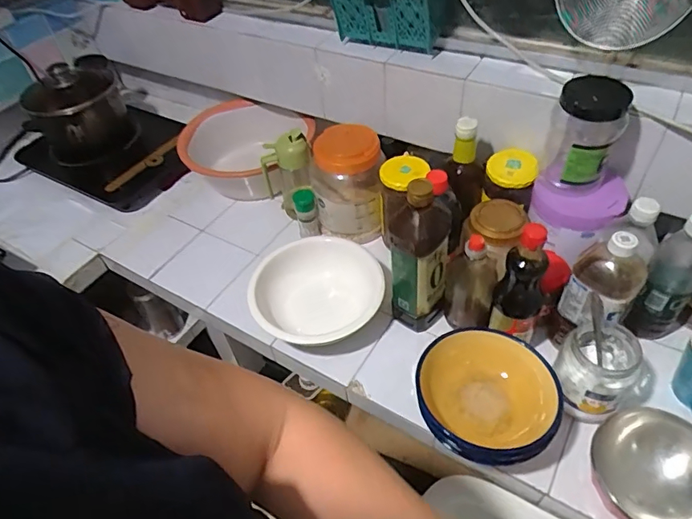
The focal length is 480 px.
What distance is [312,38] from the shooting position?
36.12 inches

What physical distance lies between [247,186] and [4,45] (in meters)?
0.650

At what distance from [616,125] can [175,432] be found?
2.079 feet

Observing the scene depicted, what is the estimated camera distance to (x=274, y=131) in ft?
3.636

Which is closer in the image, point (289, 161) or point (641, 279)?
point (641, 279)

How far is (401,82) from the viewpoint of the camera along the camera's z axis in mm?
857

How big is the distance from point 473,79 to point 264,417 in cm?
66.8

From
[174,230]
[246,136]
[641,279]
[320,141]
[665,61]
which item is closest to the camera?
[641,279]

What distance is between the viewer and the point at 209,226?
39.61 inches

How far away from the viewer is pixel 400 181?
0.791 m

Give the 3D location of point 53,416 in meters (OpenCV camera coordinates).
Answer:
(-0.125, 0.067, 0.204)

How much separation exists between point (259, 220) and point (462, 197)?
42.4cm

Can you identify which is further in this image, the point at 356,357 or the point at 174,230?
the point at 174,230

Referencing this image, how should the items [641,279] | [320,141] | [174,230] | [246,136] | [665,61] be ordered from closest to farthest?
1. [641,279]
2. [665,61]
3. [320,141]
4. [174,230]
5. [246,136]

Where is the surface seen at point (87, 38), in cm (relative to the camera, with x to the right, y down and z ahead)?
(-66.5, -56.8, 122.8)

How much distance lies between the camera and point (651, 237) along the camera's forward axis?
25.08 inches

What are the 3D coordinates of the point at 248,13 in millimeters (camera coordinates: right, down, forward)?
(-207, -523, 1016)

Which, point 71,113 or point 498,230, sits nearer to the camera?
point 498,230

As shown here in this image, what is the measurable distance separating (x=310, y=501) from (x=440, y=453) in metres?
0.416

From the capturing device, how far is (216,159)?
1197 millimetres

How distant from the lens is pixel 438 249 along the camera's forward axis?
67.5 centimetres

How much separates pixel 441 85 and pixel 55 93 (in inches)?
35.44

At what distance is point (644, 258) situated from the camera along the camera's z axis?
64.8cm
